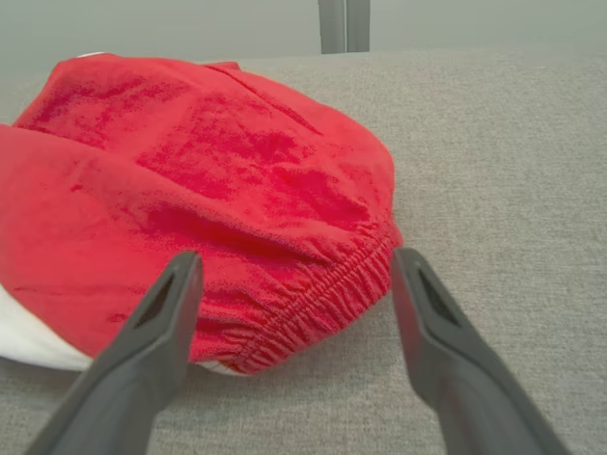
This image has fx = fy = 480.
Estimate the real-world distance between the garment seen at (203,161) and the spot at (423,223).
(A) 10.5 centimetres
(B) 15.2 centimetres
(A)
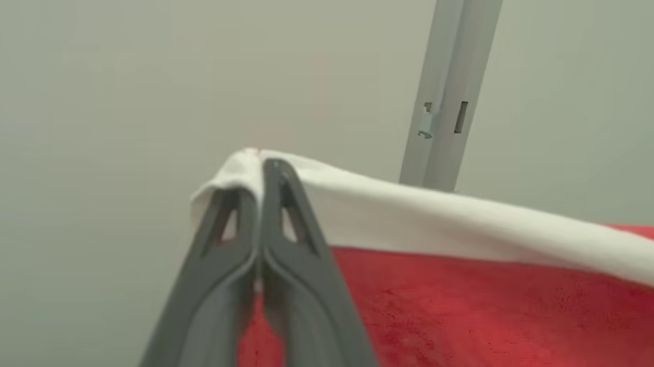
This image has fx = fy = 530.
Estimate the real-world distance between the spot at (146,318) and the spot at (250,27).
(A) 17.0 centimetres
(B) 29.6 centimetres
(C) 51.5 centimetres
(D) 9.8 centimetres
(B)
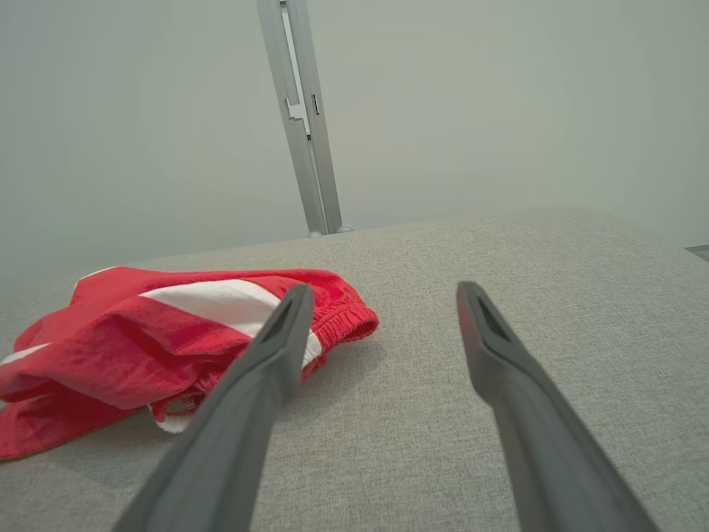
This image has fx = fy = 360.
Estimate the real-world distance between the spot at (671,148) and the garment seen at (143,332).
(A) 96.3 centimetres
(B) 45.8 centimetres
(A)
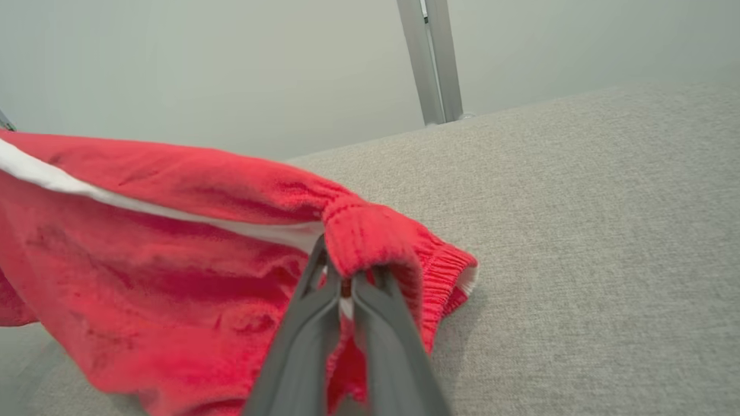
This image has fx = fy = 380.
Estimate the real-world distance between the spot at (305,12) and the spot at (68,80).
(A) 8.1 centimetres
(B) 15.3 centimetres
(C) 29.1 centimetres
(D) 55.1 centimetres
(D)
